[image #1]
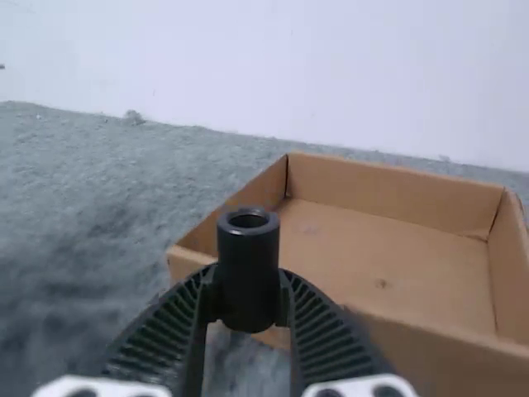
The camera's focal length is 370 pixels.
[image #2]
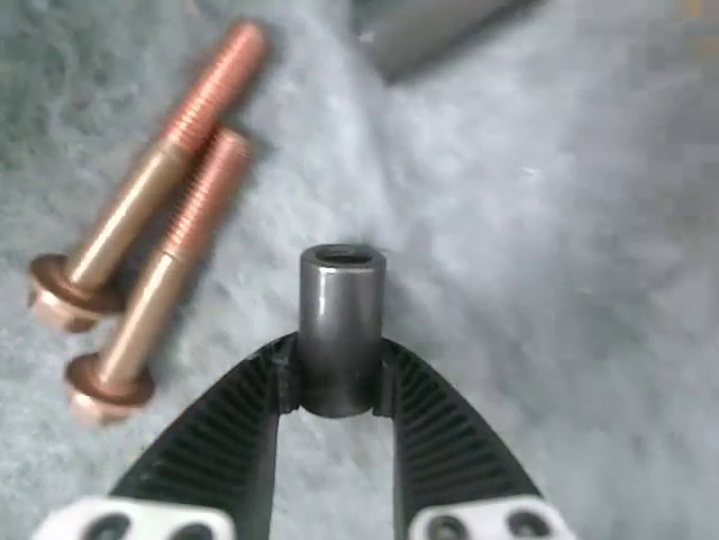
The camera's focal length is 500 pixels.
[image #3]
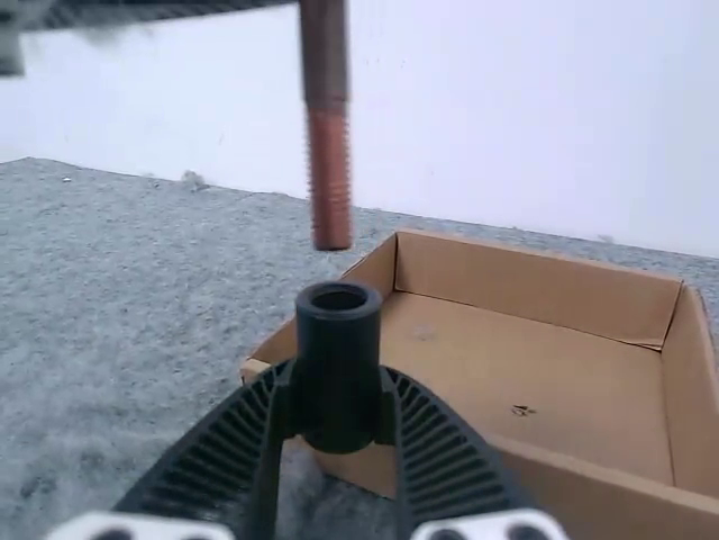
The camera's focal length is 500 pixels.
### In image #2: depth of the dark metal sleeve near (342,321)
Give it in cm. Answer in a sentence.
The dark metal sleeve near (342,321) lies at roughly 10.9 cm from the camera.

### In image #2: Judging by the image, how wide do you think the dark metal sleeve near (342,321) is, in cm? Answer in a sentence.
To grasp the dark metal sleeve near (342,321), the gripper must open about 1.8 cm.

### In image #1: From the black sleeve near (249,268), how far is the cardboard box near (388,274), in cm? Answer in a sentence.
Between the black sleeve near (249,268) and the cardboard box near (388,274), the distance is 16.7 cm.

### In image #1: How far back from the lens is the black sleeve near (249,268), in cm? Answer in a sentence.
The picture puts the black sleeve near (249,268) at a depth of 11.3 cm.

